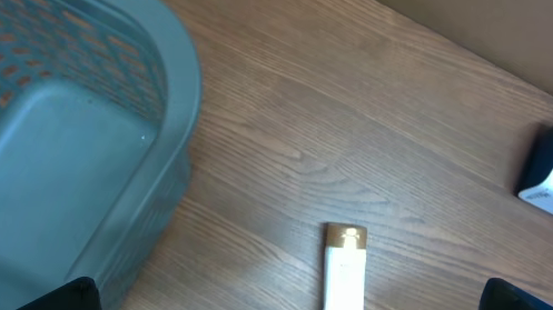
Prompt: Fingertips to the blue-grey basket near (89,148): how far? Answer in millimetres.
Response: 429 millimetres

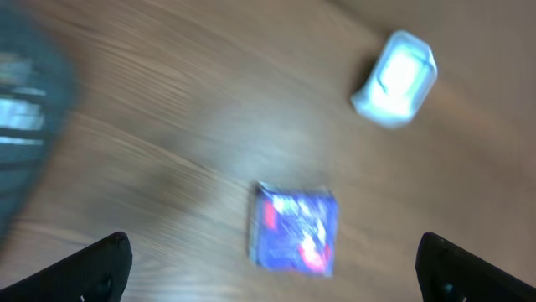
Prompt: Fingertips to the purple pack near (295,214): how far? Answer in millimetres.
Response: 332 millimetres

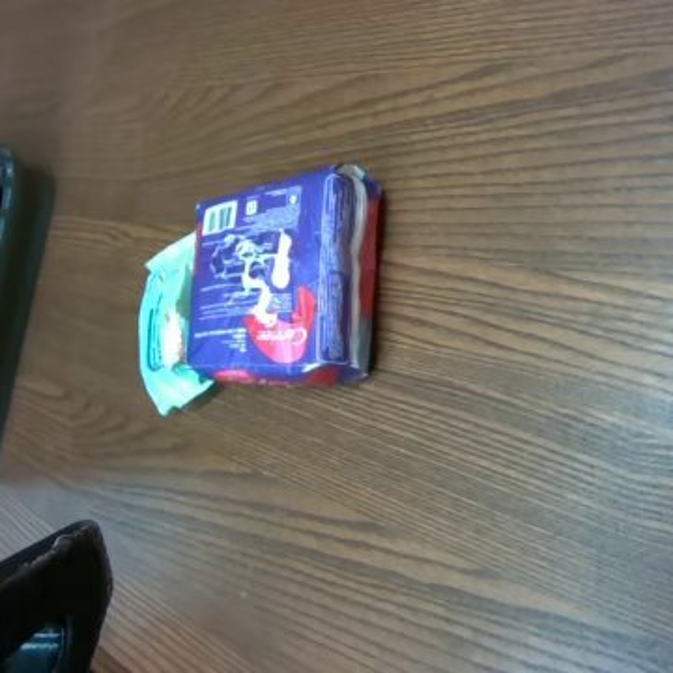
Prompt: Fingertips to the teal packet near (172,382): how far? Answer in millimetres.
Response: 391 millimetres

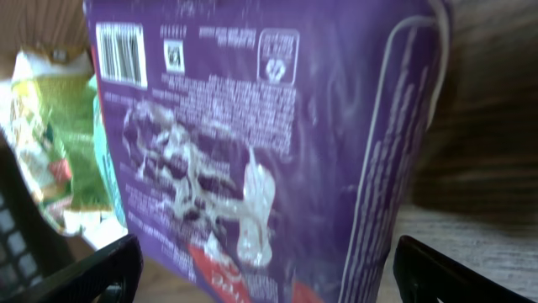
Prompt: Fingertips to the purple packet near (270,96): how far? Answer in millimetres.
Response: 56 millimetres

